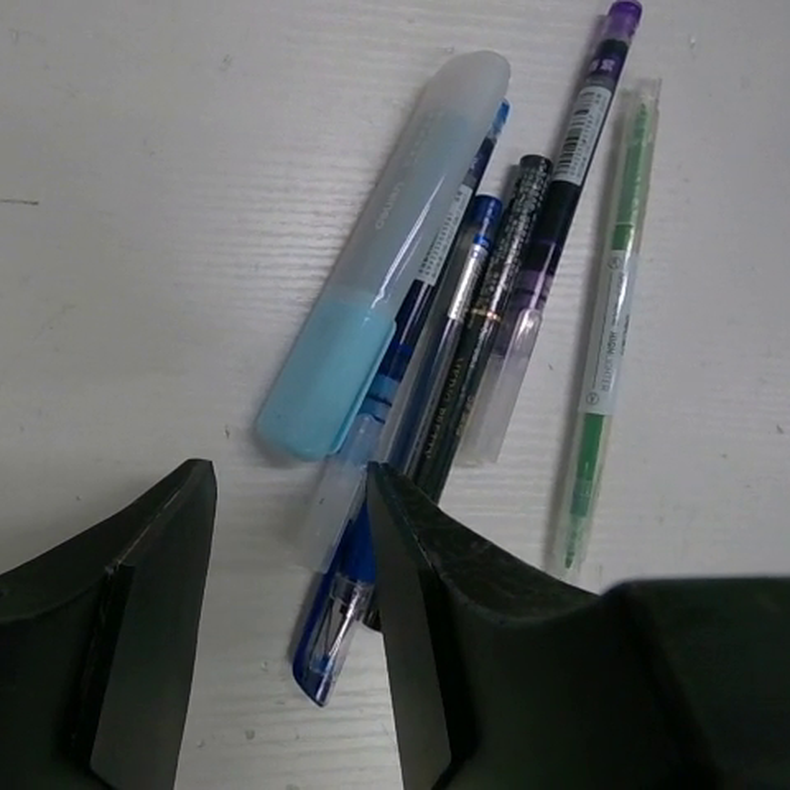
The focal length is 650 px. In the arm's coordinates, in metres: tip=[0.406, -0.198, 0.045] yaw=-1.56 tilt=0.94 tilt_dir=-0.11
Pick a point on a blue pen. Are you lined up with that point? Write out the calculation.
Blue pen: at (333, 501)
Going straight down, the gripper lands at: (277, 467)
Error right in the image ≈ 0.016 m
Error up in the image ≈ -0.010 m
Image right, in the arm's axes = (cos(yaw), sin(yaw)) = (cos(-1.56), sin(-1.56)) = (0.011, -1.000)
Image up, in the arm's axes = (-sin(yaw), cos(yaw)) = (1.000, 0.011)
Move = error right × image right + error up × image up = 0.016 × (0.011, -1.000) + (-0.010) × (1.000, 0.011) = (-0.010, -0.016) m
Target = tip + move = (0.406, -0.198) + (-0.010, -0.016) = (0.396, -0.214) m
Length of the move = √((-0.010)² + (-0.016)²) = 0.019 m
Lined up (within 0.02 m)? 0.019 < 0.02, so yes
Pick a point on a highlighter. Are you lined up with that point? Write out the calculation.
Highlighter: at (318, 390)
Going straight down, the gripper lands at: (277, 467)
Error right in the image ≈ 0.009 m
Error up in the image ≈ 0.020 m
Image right, in the arm's axes = (cos(yaw), sin(yaw)) = (cos(-1.56), sin(-1.56)) = (0.011, -1.000)
Image up, in the arm's axes = (-sin(yaw), cos(yaw)) = (1.000, 0.011)
Move = error right × image right + error up × image up = 0.009 × (0.011, -1.000) + 0.020 × (1.000, 0.011) = (0.020, -0.009) m
Target = tip + move = (0.406, -0.198) + (0.020, -0.009) = (0.426, -0.207) m
Length of the move = √(0.020² + (-0.009)²) = 0.022 m
Lined up (within 0.02 m)? 0.022 ≥ 0.02, so no
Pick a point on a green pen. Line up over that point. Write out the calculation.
Green pen: at (608, 338)
Going straight down, the gripper lands at: (277, 467)
Error right in the image ≈ 0.096 m
Error up in the image ≈ 0.036 m
Image right, in the arm's axes = (cos(yaw), sin(yaw)) = (cos(-1.56), sin(-1.56)) = (0.011, -1.000)
Image up, in the arm's axes = (-sin(yaw), cos(yaw)) = (1.000, 0.011)
Move = error right × image right + error up × image up = 0.096 × (0.011, -1.000) + 0.036 × (1.000, 0.011) = (0.037, -0.096) m
Target = tip + move = (0.406, -0.198) + (0.037, -0.096) = (0.443, -0.294) m
Length of the move = √(0.037² + (-0.096)²) = 0.103 m
Lined up already (within 0.02 m)? 0.103 ≥ 0.02, so no
